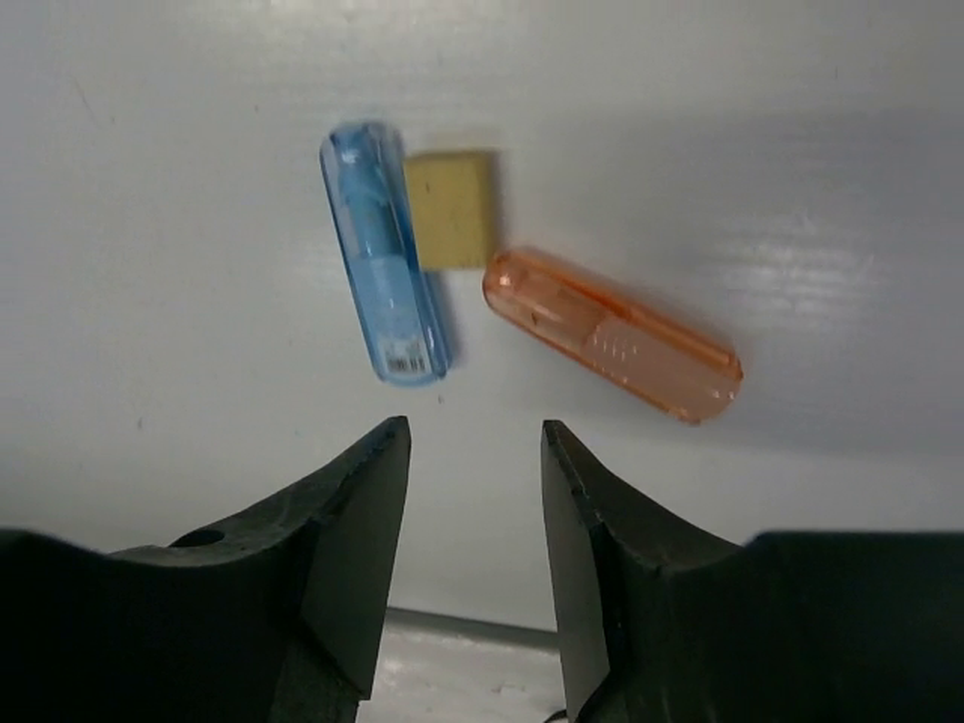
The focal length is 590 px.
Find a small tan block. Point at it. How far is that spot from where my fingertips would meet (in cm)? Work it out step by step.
Where the fingertips would meet: at (472, 433), depth ≈ 14.9 cm
Small tan block: at (449, 184), depth ≈ 16.4 cm
Forward = object depth - fingertip depth = 16.4 - 14.9 = 1.5 cm
Right of the fingertips ≈ -0.7 cm
Down from the fingertips ≈ -6.7 cm
Distance = sqrt(forward^2 + right^2 + down^2) = sqrt(1.5^2 + (-0.7)^2 + (-6.7)^2) = 6.9 cm
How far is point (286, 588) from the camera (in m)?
0.067
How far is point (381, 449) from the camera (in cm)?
12.0
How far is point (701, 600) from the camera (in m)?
0.044
